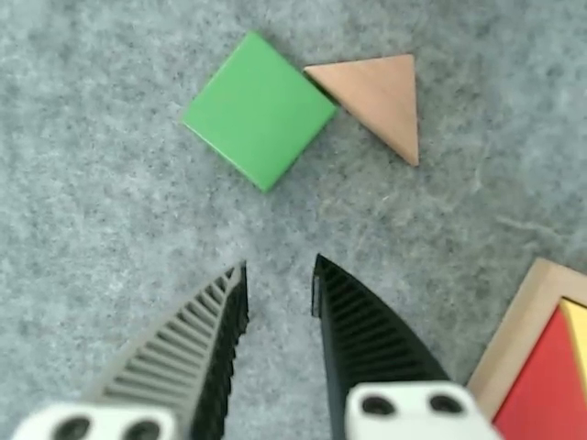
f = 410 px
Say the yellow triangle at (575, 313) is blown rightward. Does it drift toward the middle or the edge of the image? the edge
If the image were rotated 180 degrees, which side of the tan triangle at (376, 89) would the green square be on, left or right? right
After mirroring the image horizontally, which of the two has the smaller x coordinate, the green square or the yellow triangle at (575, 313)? the yellow triangle
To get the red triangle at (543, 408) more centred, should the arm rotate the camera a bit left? no
